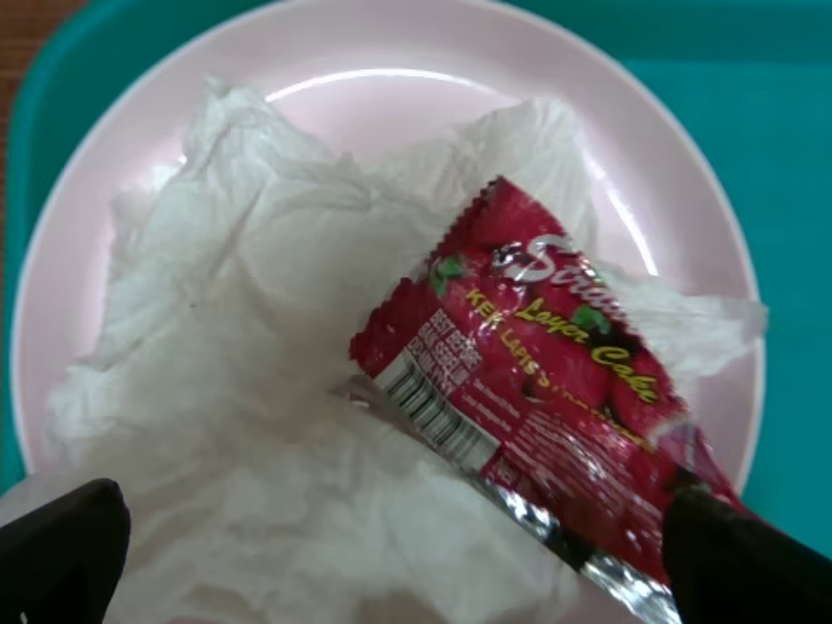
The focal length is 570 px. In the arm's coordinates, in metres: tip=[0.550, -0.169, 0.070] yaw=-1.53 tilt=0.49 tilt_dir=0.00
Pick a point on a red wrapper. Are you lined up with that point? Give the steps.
Red wrapper: at (498, 347)
Spot straight below the gripper: (390, 445)
Offset right in the image: about 0.023 m
Offset up in the image: about 0.027 m
Image right, in the arm's axes = (cos(yaw), sin(yaw)) = (cos(-1.53), sin(-1.53)) = (0.041, -0.999)
Image up, in the arm's axes = (-sin(yaw), cos(yaw)) = (0.999, 0.041)
Move = offset right * image right + offset up * image up = 0.023 * (0.041, -0.999) + 0.027 * (0.999, 0.041) = (0.028, -0.022) m
New position = tip + move = (0.550, -0.169) + (0.028, -0.022) = (0.578, -0.191) m
Length of the move = sqrt(0.028^2 + (-0.022)^2) = 0.036 m
Lined up (within 0.02 m)? 0.036 >= 0.02, so no
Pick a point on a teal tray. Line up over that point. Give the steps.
Teal tray: at (803, 85)
Spot straight below the gripper: (390, 445)
Offset right in the image: about 0.116 m
Offset up in the image: about 0.101 m
Image right, in the arm's axes = (cos(yaw), sin(yaw)) = (cos(-1.53), sin(-1.53)) = (0.041, -0.999)
Image up, in the arm's axes = (-sin(yaw), cos(yaw)) = (0.999, 0.041)
Move = offset right * image right + offset up * image up = 0.116 * (0.041, -0.999) + 0.101 * (0.999, 0.041) = (0.106, -0.112) m
New position = tip + move = (0.550, -0.169) + (0.106, -0.112) = (0.656, -0.281) m
Length of the move = sqrt(0.106^2 + (-0.112)^2) = 0.154 m
Lined up to begin with (within 0.02 m)? 0.154 >= 0.02, so no
